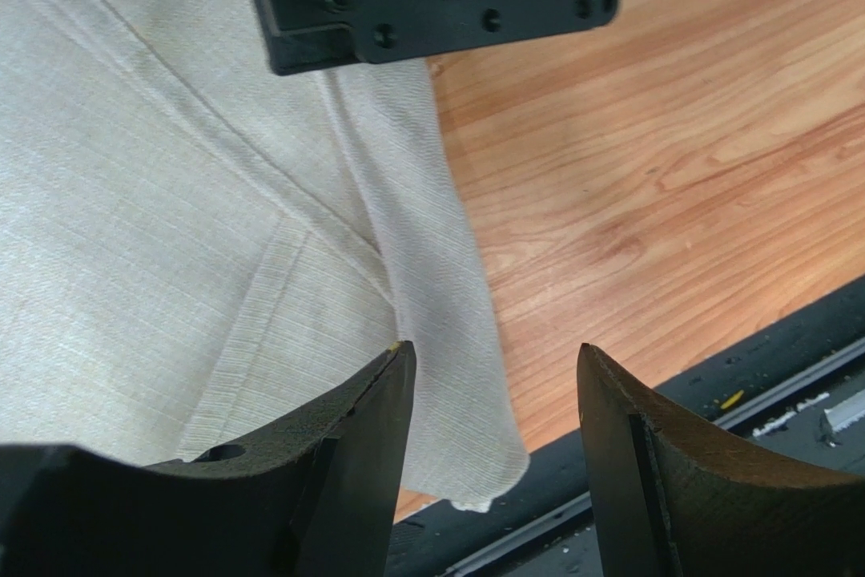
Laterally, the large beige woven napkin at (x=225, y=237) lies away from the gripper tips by 9.3 centimeters left.
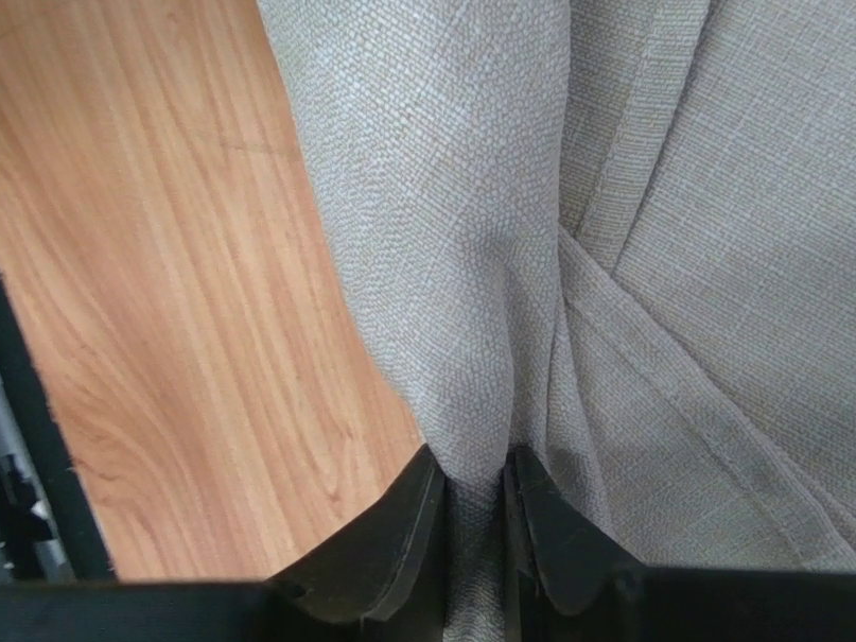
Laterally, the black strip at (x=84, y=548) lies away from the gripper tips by 13.0 centimeters left.
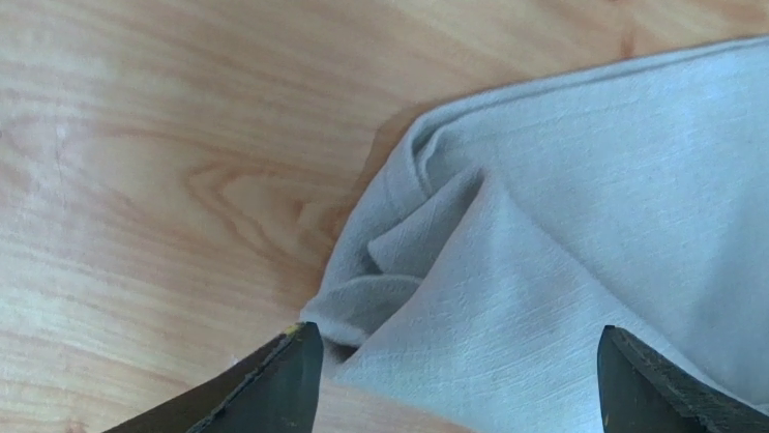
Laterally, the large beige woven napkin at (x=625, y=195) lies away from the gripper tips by 5.8 centimeters right.
